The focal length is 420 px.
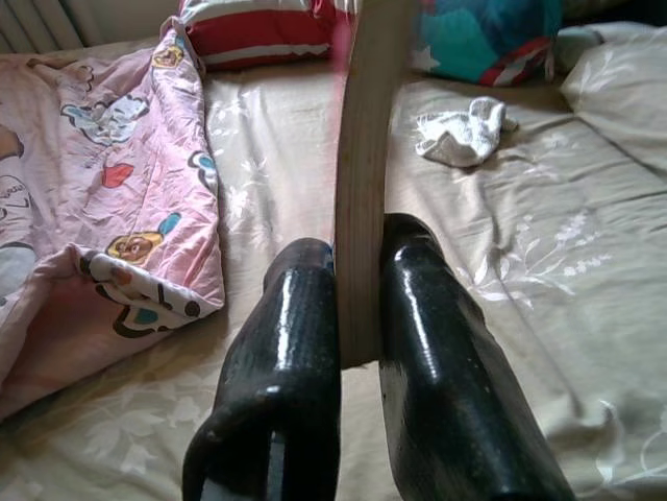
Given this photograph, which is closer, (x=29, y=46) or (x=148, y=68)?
(x=148, y=68)

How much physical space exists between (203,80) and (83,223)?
525 millimetres

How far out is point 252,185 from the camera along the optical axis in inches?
26.24

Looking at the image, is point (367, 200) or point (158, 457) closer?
point (367, 200)

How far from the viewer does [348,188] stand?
0.239ft

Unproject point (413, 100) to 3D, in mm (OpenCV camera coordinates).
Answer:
(165, -285, 813)

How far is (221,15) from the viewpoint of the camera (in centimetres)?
91.5

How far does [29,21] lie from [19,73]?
272 mm

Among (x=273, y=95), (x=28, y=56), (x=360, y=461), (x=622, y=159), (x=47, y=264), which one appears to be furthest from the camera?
(x=28, y=56)

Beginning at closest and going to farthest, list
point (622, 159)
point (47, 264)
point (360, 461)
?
point (360, 461) < point (47, 264) < point (622, 159)

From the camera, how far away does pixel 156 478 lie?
1.198ft

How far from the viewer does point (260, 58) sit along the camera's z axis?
97.3 centimetres

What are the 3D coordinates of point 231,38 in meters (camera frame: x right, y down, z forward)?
(-0.220, -0.473, 0.943)

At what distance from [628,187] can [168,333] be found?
643mm

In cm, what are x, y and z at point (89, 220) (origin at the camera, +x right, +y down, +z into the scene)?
(-34.3, -3.7, 59.7)

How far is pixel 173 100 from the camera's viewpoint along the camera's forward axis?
2.640ft

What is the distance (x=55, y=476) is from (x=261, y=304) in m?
0.427

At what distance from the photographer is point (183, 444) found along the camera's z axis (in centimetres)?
38.5

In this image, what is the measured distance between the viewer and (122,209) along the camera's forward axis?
0.634 meters

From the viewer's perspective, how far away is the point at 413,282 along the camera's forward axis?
67 mm

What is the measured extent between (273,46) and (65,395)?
81.6cm

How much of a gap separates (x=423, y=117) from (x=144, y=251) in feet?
1.746

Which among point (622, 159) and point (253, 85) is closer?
point (622, 159)
